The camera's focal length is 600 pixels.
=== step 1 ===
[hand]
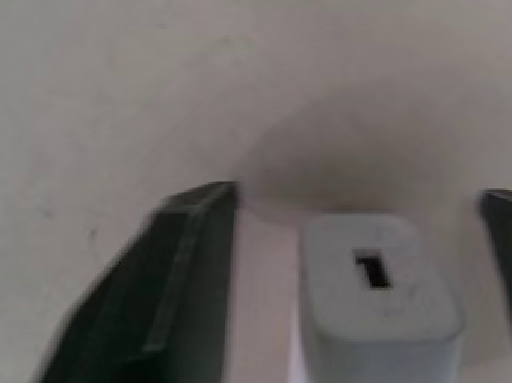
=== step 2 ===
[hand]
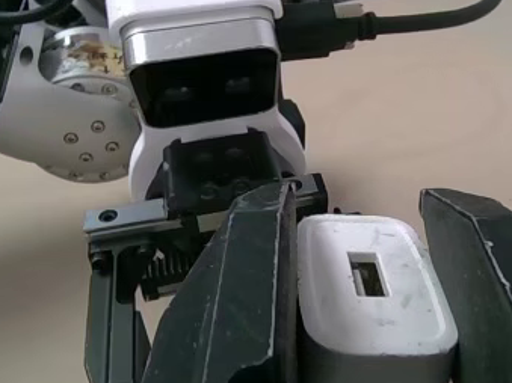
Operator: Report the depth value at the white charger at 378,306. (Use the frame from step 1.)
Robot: ~89 mm.
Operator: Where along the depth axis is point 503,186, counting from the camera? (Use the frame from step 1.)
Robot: ~117 mm.
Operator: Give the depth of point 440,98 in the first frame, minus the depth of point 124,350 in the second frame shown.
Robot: -47 mm.
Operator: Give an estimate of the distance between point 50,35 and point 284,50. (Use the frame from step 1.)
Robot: ~40 mm.
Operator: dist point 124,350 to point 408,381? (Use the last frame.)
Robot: ~95 mm.
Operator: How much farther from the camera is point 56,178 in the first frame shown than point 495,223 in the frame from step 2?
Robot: 38 mm.
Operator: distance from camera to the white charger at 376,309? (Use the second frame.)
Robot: ~83 mm.
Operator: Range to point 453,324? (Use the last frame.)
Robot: ~81 mm.
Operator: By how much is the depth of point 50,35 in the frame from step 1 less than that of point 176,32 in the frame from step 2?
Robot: 50 mm.
